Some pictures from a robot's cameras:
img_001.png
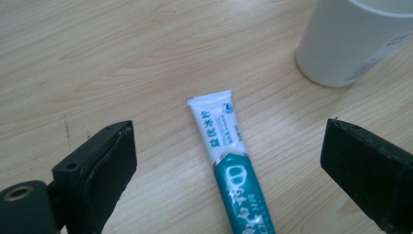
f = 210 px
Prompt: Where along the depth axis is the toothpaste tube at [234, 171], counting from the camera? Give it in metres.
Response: The z-distance from the camera to the toothpaste tube at [234, 171] is 0.176 metres.

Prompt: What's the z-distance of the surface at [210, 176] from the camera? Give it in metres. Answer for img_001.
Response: As far as I can tell, the surface at [210, 176] is 0.196 metres from the camera.

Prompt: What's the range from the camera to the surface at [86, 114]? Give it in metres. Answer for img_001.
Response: The z-distance from the camera to the surface at [86, 114] is 0.231 metres.

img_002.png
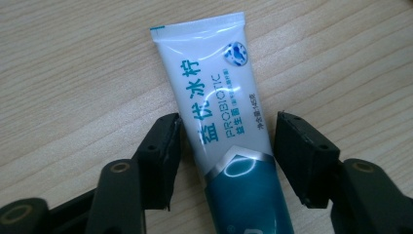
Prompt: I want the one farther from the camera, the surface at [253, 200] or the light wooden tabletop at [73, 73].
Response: Comparing the surface at [253, 200] with the light wooden tabletop at [73, 73], the object at greater depth is the light wooden tabletop at [73, 73].

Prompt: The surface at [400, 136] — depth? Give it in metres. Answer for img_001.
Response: The surface at [400, 136] appears at a camera distance of 0.195 metres.

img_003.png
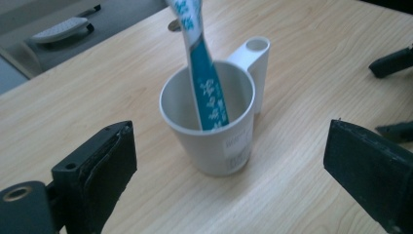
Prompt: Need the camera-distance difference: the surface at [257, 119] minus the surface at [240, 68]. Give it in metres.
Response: The range offset of the surface at [257, 119] beyond the surface at [240, 68] is 0.086 metres.

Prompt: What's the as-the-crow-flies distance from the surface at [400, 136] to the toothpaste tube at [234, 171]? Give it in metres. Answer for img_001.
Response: The direct distance between the surface at [400, 136] and the toothpaste tube at [234, 171] works out to 0.161 metres.

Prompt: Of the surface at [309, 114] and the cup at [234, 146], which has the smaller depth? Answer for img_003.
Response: Between the surface at [309, 114] and the cup at [234, 146], the one more in the foreground is the cup at [234, 146].

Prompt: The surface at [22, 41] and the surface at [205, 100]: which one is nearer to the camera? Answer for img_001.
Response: In the comparison between the surface at [22, 41] and the surface at [205, 100], the closer to the camera is the surface at [205, 100].

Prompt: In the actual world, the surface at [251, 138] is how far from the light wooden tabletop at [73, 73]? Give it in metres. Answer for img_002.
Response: The surface at [251, 138] and the light wooden tabletop at [73, 73] are 0.098 metres apart.

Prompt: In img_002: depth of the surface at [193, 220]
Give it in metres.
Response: Seen from the camera, the surface at [193, 220] lies at a depth of 0.110 metres.

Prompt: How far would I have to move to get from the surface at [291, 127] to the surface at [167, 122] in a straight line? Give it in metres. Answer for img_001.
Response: The segment joining the surface at [291, 127] and the surface at [167, 122] has a length of 0.125 metres.

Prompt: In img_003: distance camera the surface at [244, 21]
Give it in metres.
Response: The depth at the surface at [244, 21] is 0.386 metres.

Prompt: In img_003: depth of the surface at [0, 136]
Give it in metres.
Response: The range from the camera to the surface at [0, 136] is 0.314 metres.

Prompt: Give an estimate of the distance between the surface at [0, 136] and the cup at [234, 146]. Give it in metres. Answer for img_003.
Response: The cup at [234, 146] lies at a distance from the surface at [0, 136] of about 0.359 metres.

